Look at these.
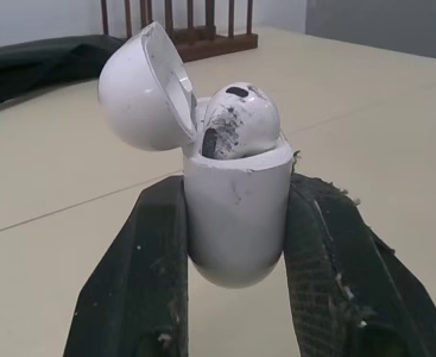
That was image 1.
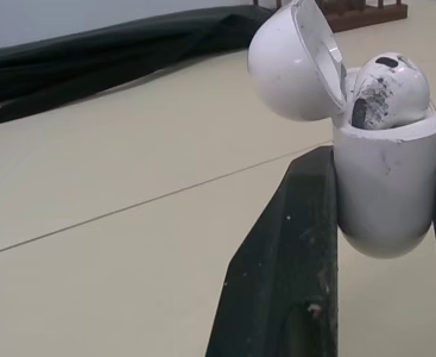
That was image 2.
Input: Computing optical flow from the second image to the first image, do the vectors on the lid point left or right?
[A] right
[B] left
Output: B
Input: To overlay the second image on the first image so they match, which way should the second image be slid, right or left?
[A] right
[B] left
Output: B
